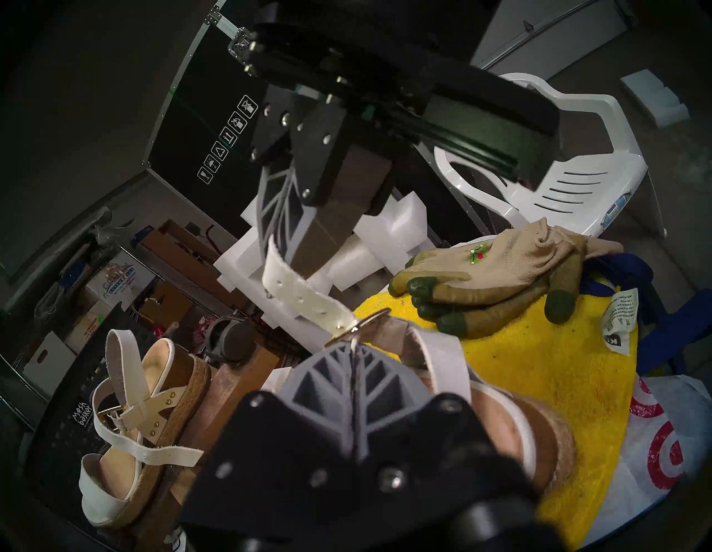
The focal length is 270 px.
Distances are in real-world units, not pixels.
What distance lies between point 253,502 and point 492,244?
0.290 meters

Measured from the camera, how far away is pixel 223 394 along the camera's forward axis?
0.277 m

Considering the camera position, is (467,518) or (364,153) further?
(364,153)

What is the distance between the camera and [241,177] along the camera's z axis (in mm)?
1188

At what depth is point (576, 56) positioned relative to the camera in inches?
77.19

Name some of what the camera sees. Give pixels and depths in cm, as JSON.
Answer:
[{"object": "holed white ankle strap", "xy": [304, 297], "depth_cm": 11.6}]

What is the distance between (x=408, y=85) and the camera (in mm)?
68

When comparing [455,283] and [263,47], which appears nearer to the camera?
[263,47]

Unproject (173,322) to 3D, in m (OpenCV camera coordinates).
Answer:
(-1.289, 0.348, 1.803)

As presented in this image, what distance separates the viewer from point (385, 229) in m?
0.825

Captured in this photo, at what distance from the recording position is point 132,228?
7.511 feet

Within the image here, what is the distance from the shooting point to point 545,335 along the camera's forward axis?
0.189 m

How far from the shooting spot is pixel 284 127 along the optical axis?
0.094m

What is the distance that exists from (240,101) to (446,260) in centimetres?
108.9

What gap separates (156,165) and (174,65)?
7.238 feet

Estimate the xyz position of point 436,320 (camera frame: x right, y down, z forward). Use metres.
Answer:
(0.067, 0.038, 0.216)

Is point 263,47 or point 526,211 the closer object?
point 263,47

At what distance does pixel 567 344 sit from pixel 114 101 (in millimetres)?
3680
